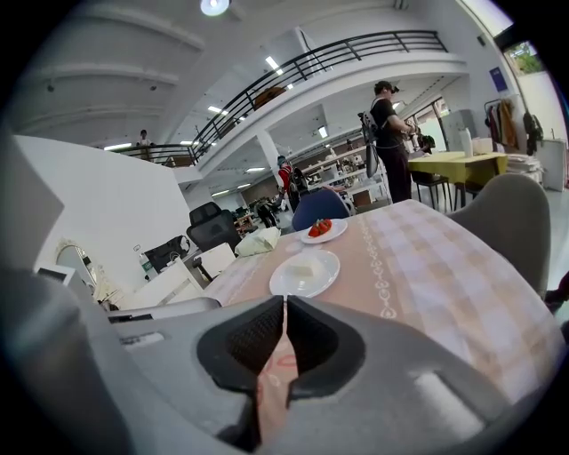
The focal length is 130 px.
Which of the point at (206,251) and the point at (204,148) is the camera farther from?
It would be the point at (204,148).
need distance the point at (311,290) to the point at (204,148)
Approximately 173.5 in.
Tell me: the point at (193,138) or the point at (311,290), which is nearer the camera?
It looks like the point at (311,290) is nearer.
